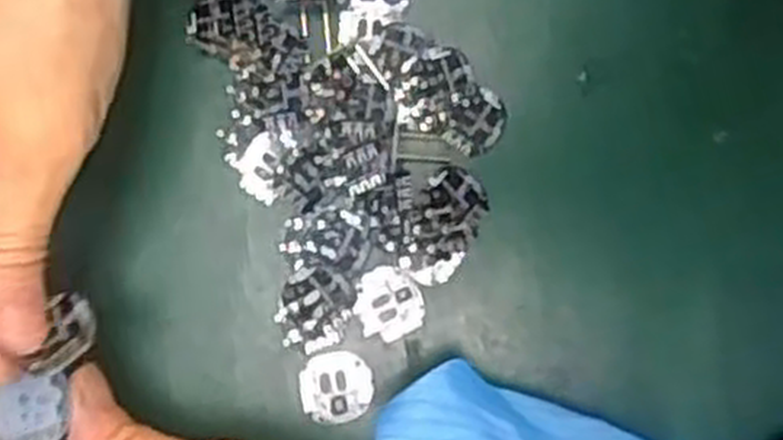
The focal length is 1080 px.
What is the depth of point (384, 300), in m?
0.364
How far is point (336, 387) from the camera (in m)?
0.359
